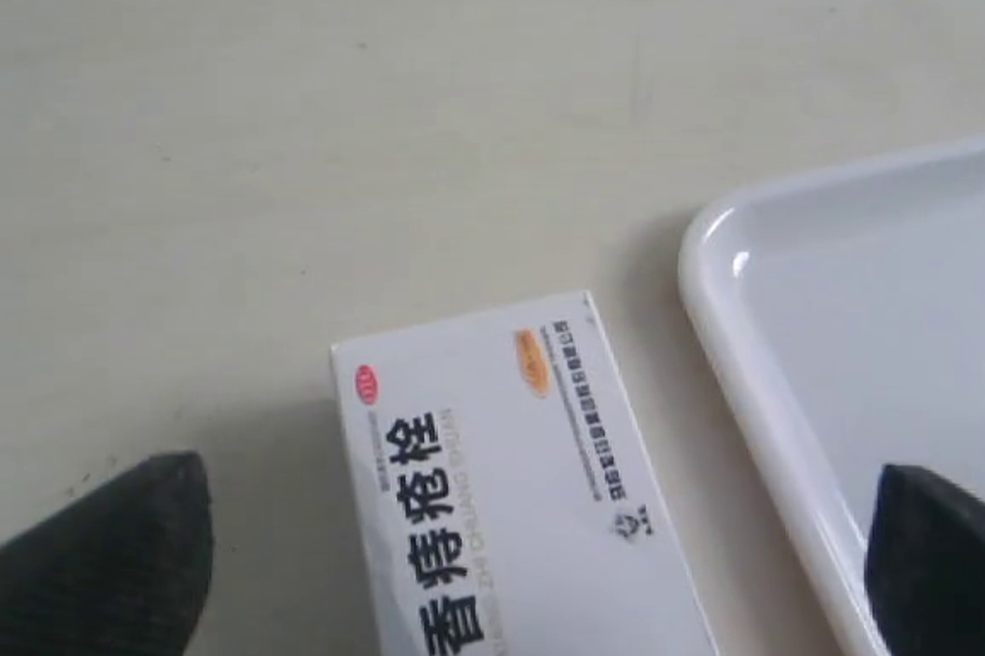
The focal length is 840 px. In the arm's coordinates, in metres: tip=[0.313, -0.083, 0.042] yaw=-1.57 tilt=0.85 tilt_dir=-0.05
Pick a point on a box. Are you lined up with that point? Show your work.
Box: at (512, 540)
Going straight down, the gripper lands at: (542, 556)
Offset right in the image ~ -0.005 m
Offset up in the image ~ 0.002 m
Image right, in the arm's axes = (cos(yaw), sin(yaw)) = (cos(-1.57), sin(-1.57)) = (0.001, -1.000)
Image up, in the arm's axes = (-sin(yaw), cos(yaw)) = (1.000, 0.001)
Move = offset right * image right + offset up * image up = -0.005 * (0.001, -1.000) + 0.002 * (1.000, 0.001) = (0.002, 0.005) m
New position = tip + move = (0.313, -0.083) + (0.002, 0.005) = (0.315, -0.078) m
Length of the move = sqrt(0.002**2 + 0.005**2) = 0.005 m
Lined up (within 0.02 m)? 0.005 < 0.02, so yes
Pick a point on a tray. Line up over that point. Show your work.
Tray: at (748, 317)
Going straight down, the gripper lands at: (542, 556)
Offset right in the image ~ 0.058 m
Offset up in the image ~ 0.073 m
Image right, in the arm's axes = (cos(yaw), sin(yaw)) = (cos(-1.57), sin(-1.57)) = (0.001, -1.000)
Image up, in the arm's axes = (-sin(yaw), cos(yaw)) = (1.000, 0.001)
Move = offset right * image right + offset up * image up = 0.058 * (0.001, -1.000) + 0.073 * (1.000, 0.001) = (0.073, -0.058) m
New position = tip + move = (0.313, -0.083) + (0.073, -0.058) = (0.386, -0.141) m
Length of the move = sqrt(0.073**2 + (-0.058)**2) = 0.093 m
Lined up before the move (within 0.02 m)? 0.093 >= 0.02, so no
